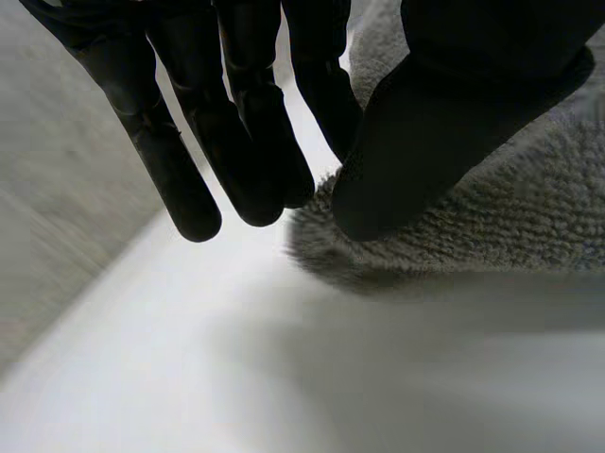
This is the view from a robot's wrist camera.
How far is the point at [72, 304] from where the picture was taken in inches?
around 20.2 inches

Determine whether the point at [262, 276] is located at a distance greater than 20 inches from the camera. Answer yes or no.
no

Estimate the distance between the camera and the point at [106, 256]. In inches, please.
around 21.6 inches

